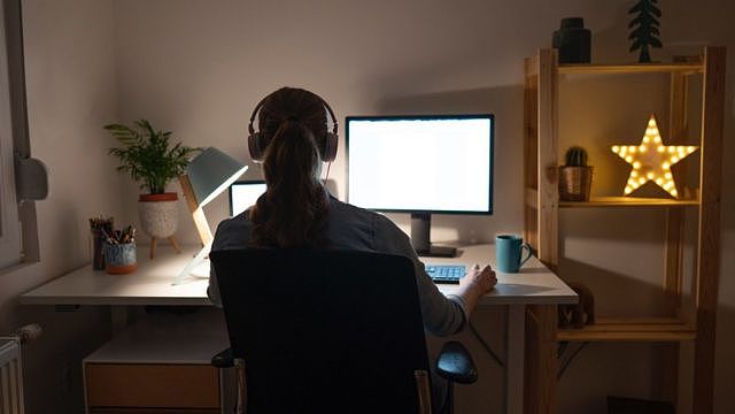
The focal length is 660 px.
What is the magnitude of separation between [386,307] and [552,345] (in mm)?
1046

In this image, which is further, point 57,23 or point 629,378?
point 629,378

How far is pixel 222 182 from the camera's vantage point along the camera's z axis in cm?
204

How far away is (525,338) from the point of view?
2.48 meters

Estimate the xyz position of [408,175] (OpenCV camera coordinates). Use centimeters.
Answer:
(14, -11, 229)

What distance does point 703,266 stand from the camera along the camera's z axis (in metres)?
2.10

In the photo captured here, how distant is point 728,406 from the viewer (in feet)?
8.19

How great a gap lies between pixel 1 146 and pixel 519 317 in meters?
1.68

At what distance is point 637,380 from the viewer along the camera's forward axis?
253 centimetres

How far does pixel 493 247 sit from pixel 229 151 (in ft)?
3.48

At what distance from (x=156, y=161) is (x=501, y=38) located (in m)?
1.31

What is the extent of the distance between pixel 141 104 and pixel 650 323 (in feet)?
6.69

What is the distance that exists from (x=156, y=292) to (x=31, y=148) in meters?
0.58

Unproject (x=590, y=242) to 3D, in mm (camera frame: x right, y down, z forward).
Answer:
(833, 131, 2461)

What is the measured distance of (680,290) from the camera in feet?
7.95

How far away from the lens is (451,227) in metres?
2.50

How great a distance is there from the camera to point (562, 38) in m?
2.16

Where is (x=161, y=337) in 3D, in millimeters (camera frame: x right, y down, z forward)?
(-643, 406, 2057)

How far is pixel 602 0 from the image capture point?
92.5 inches

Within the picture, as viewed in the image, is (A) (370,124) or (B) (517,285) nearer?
(B) (517,285)

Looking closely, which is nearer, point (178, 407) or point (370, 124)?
point (178, 407)
